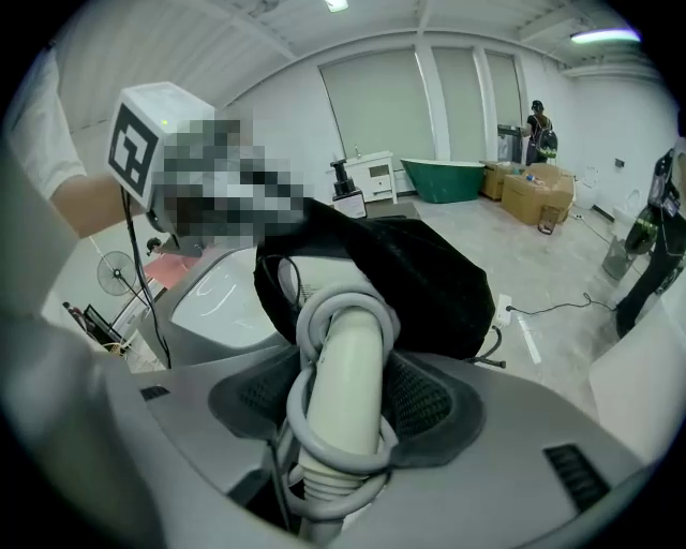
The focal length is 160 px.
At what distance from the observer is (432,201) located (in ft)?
7.193

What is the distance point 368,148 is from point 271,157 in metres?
1.862

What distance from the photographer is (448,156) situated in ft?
6.960

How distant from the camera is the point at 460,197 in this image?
78.68 inches

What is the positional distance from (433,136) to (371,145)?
1074 mm

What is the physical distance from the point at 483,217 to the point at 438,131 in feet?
5.314

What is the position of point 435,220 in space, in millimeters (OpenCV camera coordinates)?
(1124, -588, 1810)

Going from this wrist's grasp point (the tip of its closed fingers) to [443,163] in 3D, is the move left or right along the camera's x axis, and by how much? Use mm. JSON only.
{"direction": "right", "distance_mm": 1378}

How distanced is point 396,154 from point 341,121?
110.3 centimetres

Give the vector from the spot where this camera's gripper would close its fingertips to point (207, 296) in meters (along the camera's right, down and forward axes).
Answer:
(-0.392, 0.030, 0.282)

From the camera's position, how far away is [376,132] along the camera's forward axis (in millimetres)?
2239

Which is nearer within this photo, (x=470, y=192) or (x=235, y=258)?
(x=235, y=258)

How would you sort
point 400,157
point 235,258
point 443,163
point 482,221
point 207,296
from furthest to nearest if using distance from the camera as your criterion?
point 400,157 > point 443,163 > point 482,221 > point 235,258 > point 207,296

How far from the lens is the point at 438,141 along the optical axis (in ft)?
6.636

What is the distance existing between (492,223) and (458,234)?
53.0cm

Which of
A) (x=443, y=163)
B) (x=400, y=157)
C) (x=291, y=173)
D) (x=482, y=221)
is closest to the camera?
(x=482, y=221)

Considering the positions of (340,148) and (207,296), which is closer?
(207,296)

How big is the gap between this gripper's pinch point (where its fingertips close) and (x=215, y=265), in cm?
58.0

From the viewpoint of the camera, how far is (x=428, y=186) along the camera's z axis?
205.0 centimetres

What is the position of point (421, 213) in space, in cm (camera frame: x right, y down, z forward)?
(104.8, -73.5, 202.5)

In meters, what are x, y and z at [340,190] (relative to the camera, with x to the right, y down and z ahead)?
(-0.009, -0.173, 0.341)

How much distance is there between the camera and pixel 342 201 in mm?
348

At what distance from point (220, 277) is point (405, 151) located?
3129 mm

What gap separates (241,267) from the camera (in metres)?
0.474

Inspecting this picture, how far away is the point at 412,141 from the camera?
2207mm
